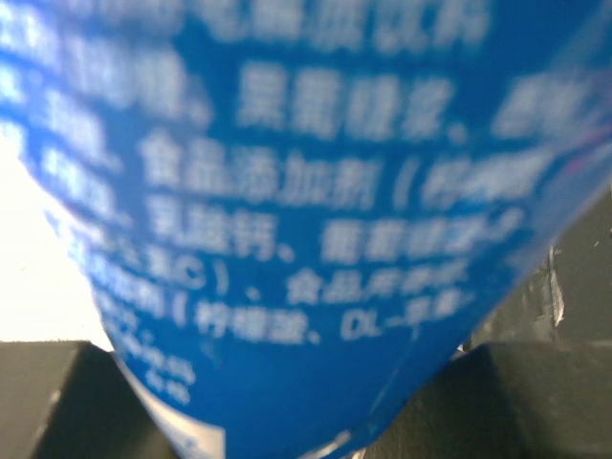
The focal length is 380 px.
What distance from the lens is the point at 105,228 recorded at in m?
0.05

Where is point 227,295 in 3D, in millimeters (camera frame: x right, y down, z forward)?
(-9, 8, 47)

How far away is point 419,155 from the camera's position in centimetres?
4.0

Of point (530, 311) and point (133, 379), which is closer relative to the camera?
point (133, 379)

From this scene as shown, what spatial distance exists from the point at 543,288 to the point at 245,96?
12.26 inches

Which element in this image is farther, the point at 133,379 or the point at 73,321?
the point at 73,321

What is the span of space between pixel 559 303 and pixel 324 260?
11.92 inches

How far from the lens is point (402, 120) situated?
3.8cm

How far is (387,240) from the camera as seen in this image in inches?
1.73

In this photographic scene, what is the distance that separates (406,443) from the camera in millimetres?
68

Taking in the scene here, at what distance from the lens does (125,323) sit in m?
0.06

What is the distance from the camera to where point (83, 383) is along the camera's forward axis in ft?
0.16

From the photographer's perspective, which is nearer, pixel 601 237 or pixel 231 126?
pixel 231 126

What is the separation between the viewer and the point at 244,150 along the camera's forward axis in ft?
0.13

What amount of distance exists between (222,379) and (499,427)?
0.118 ft

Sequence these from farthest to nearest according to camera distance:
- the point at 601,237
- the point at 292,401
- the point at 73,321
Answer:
the point at 601,237 → the point at 73,321 → the point at 292,401

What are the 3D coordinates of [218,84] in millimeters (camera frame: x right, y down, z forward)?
(-8, -15, 37)

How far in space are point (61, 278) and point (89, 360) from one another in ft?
0.84

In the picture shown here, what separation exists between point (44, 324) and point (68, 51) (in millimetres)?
281

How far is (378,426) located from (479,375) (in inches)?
1.03

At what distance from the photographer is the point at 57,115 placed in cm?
4.0

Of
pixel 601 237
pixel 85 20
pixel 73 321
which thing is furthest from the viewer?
pixel 601 237

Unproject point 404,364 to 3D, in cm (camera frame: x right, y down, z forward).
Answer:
(1.6, 2.0, 5.6)
